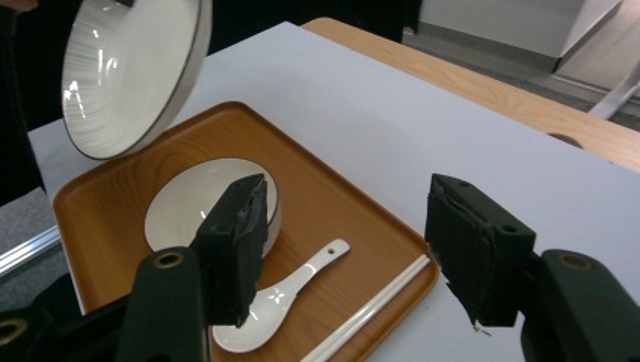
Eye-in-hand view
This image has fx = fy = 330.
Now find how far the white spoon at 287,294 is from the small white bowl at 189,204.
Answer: 12.3 cm.
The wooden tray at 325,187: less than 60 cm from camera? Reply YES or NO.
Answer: YES.
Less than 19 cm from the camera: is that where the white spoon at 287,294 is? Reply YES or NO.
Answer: NO.
